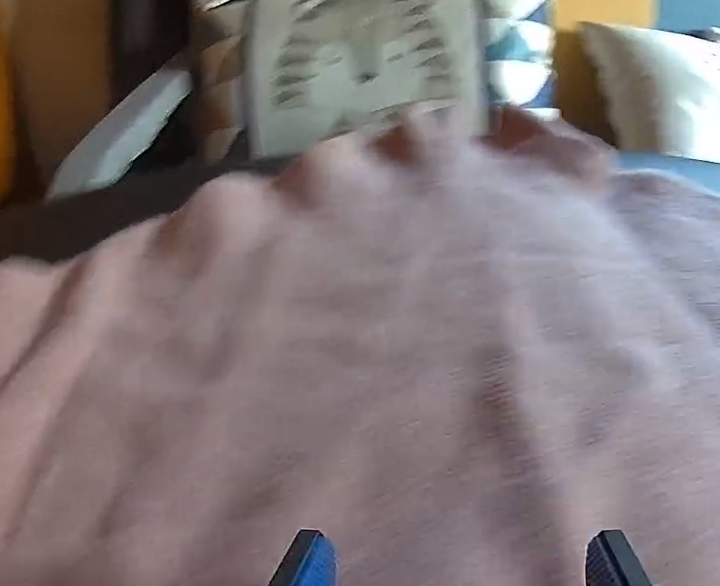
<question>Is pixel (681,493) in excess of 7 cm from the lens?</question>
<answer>yes</answer>
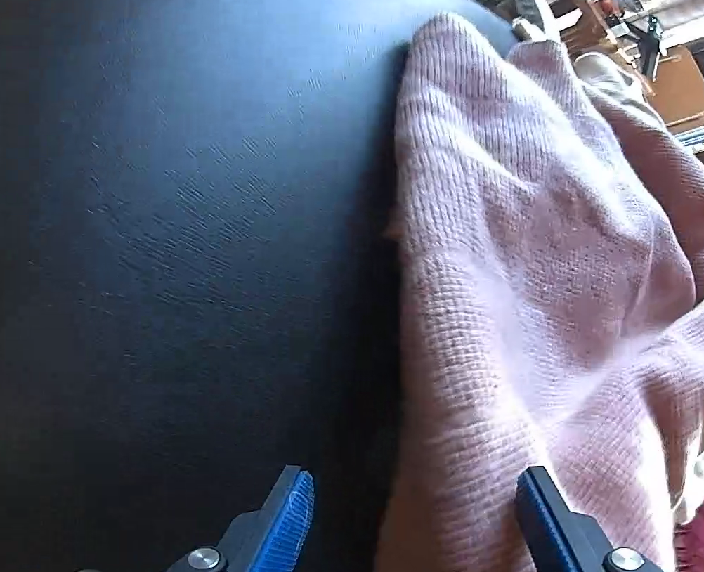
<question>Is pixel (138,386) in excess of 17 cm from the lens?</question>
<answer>no</answer>
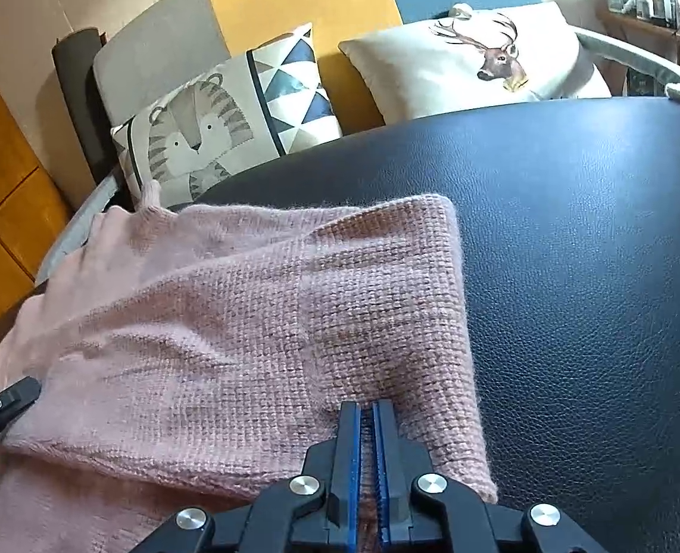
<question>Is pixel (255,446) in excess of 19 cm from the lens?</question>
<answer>no</answer>
